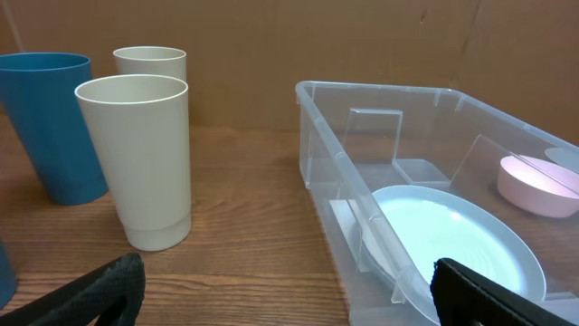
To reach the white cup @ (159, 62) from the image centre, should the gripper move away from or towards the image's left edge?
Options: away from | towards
towards
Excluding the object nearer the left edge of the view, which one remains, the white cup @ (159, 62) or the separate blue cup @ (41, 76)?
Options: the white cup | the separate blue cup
the white cup
